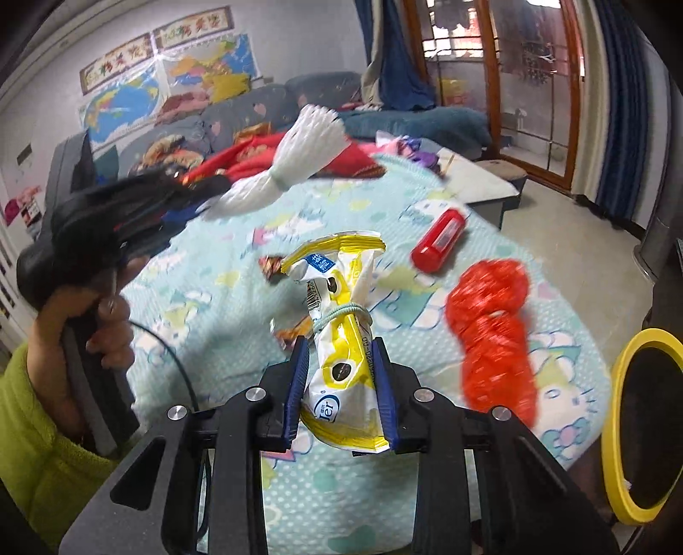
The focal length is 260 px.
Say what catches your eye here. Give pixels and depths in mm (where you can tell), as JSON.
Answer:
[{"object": "yellow-and-white snack bag", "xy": [342, 341], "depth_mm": 107}, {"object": "red can", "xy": [439, 239], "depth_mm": 255}, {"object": "red plastic bag", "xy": [491, 328], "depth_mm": 156}, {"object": "yellow-rimmed bin", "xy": [618, 384]}]

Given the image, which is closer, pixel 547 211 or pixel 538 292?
pixel 538 292

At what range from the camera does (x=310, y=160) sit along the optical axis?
0.188 m

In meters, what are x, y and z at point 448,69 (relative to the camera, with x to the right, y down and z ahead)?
(1.035, -2.020, 1.732)

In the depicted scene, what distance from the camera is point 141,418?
0.570 ft

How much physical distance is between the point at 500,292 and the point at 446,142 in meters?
1.732

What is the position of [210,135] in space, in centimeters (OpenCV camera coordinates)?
(-121.4, -136.0, 197.4)

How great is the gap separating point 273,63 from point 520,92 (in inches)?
99.65

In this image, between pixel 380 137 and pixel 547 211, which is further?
pixel 547 211

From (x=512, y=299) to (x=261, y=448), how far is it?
0.596 ft

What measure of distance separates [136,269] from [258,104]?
2640mm

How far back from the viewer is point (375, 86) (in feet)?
6.337

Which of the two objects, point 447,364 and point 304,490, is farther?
point 447,364

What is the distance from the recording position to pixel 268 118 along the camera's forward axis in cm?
215.9

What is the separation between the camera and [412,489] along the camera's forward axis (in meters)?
0.116

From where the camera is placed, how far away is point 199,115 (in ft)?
6.231

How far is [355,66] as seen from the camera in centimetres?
238.6

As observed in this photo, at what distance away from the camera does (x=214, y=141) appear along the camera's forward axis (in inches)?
78.97
